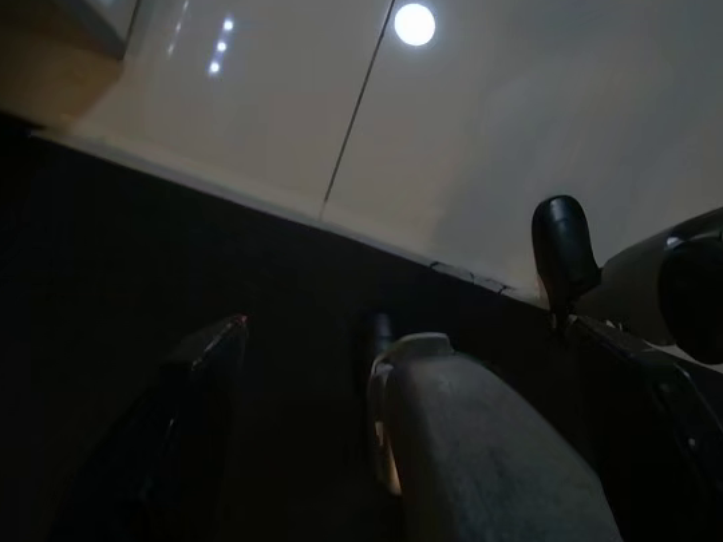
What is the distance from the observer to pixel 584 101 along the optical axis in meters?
0.654

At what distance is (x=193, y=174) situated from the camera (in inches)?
24.81

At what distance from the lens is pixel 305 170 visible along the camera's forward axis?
25.31 inches

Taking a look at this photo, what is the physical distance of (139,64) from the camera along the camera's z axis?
24.18 inches

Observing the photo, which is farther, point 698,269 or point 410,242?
point 410,242

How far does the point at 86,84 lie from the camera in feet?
2.004

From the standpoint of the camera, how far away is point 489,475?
15.3 centimetres

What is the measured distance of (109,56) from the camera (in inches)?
23.93

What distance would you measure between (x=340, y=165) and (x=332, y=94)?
83 millimetres

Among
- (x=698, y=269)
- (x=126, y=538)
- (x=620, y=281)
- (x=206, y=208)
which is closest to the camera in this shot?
(x=126, y=538)

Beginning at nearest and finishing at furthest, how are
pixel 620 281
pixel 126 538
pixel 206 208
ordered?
pixel 126 538, pixel 620 281, pixel 206 208

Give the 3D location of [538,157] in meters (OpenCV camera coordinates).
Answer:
(0.219, -0.140, 0.659)

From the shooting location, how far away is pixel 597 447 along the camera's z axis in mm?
93

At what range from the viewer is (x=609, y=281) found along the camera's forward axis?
54.1 cm

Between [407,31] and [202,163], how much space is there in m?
0.288

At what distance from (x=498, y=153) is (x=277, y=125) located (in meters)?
0.268

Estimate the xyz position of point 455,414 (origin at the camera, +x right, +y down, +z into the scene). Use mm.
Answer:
(35, 52, 194)

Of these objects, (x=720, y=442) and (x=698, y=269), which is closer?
(x=720, y=442)

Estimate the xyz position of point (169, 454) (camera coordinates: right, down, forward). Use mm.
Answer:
(-25, 24, 69)

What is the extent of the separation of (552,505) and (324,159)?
21.59 inches

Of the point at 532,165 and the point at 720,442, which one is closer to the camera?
the point at 720,442

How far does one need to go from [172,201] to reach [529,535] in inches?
22.72

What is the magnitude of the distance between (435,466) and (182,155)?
552 millimetres
